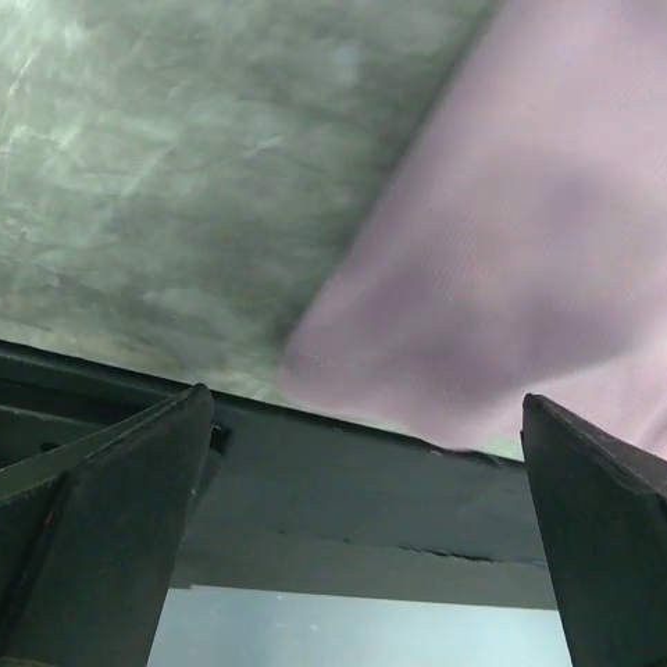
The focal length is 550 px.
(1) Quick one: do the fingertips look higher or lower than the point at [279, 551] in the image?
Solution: Higher.
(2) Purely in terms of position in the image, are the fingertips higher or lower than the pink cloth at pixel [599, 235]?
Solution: Lower.
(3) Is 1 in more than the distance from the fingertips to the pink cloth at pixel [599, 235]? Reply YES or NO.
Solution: NO.
